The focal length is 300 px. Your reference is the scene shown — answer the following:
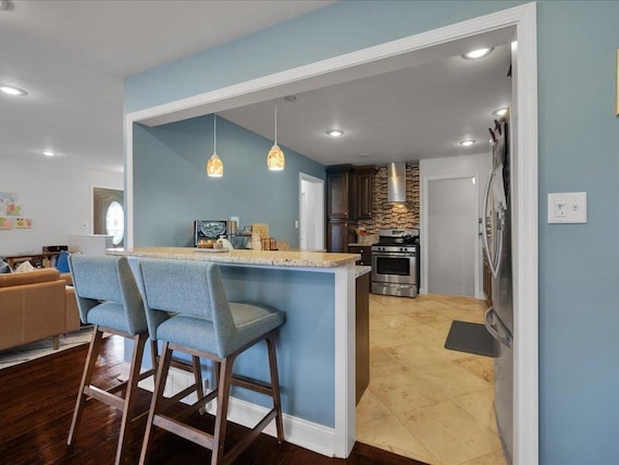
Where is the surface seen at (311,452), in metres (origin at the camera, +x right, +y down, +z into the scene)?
(0.02, 1.20, 1.64)

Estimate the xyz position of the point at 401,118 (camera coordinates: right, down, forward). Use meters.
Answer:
(1.03, -1.26, 3.27)

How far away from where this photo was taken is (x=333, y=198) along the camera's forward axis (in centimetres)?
572

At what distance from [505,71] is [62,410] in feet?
13.3

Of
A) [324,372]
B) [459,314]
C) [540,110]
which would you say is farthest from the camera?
[459,314]

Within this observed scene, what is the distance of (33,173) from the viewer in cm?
612

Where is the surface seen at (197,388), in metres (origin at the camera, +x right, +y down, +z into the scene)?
(-0.68, 0.95, 1.87)

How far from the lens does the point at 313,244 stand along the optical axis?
5982 millimetres

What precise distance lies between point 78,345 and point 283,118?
3.25 metres

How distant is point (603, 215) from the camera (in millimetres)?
1089

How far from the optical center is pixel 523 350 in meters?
1.19

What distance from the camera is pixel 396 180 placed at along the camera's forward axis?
544 cm

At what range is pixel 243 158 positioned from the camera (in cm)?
370

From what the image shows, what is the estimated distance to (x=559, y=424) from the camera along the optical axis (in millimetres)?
1154

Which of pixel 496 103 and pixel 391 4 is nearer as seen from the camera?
pixel 391 4

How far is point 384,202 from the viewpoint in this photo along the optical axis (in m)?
5.78

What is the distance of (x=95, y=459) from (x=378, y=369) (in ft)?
6.44

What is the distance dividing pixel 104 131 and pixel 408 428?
4836mm

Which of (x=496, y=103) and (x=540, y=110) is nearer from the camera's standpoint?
(x=540, y=110)

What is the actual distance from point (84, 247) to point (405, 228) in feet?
20.6

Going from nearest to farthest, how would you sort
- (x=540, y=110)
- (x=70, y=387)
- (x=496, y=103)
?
(x=540, y=110) → (x=70, y=387) → (x=496, y=103)

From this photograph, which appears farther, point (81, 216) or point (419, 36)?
point (81, 216)

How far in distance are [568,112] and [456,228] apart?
14.4 feet
